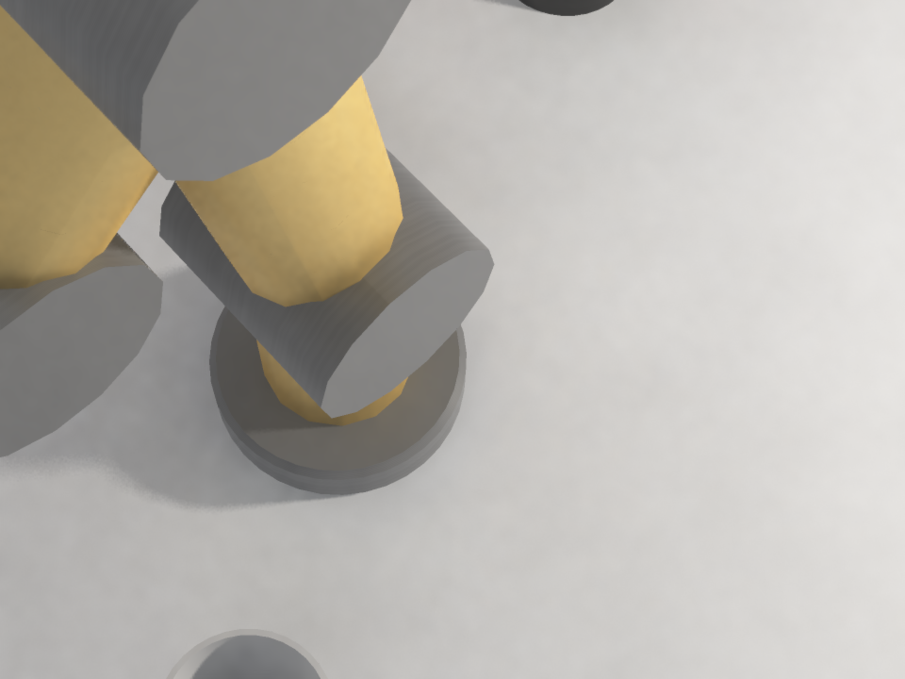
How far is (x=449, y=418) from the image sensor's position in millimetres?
878

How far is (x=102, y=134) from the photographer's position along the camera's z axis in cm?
50.6

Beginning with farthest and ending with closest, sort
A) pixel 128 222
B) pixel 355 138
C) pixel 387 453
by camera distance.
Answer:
1. pixel 128 222
2. pixel 387 453
3. pixel 355 138

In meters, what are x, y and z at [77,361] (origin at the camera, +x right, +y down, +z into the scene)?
(-0.149, 0.009, 0.643)

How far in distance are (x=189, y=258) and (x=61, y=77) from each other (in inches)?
10.71

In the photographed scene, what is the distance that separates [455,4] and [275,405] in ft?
0.989

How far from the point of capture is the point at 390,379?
2.559ft

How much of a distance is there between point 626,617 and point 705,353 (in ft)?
0.534

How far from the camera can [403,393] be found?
87.9cm

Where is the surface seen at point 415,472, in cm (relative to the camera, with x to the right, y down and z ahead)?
(-2.1, 7.4, 89.9)

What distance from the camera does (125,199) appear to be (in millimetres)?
553

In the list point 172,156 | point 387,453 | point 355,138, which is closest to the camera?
point 172,156

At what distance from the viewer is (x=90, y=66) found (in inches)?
17.45

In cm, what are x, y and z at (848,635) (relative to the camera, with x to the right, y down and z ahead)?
(21.4, 15.9, 87.0)

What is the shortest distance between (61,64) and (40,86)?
0.037 metres

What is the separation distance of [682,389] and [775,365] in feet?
0.185

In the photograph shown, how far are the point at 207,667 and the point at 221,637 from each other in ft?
0.088

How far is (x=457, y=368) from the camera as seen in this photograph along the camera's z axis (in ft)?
2.906

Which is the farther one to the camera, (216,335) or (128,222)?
(128,222)

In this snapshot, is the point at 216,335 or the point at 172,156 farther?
the point at 216,335

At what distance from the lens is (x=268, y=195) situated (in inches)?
23.08

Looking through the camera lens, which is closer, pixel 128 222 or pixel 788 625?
pixel 788 625

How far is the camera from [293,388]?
0.835m
